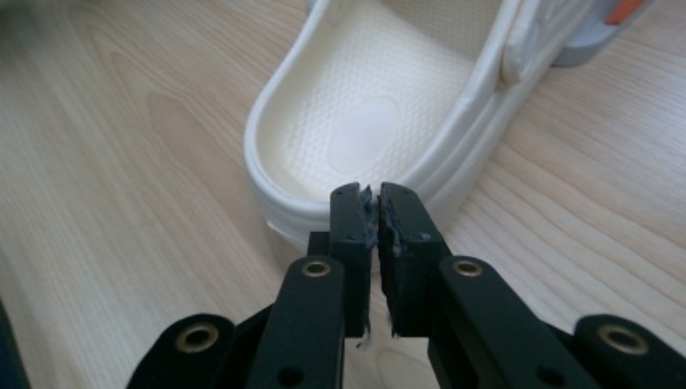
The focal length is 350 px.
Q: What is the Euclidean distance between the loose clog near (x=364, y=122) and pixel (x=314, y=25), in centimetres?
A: 5.5 cm.
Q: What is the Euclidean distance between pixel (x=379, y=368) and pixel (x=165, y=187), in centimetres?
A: 13.9 cm.
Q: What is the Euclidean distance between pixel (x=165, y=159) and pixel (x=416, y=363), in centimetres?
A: 16.4 cm.
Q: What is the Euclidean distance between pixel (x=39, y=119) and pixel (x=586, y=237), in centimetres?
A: 31.6 cm.
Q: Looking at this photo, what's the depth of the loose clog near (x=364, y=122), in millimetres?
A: 186 mm.
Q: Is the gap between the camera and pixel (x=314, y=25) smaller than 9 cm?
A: No.
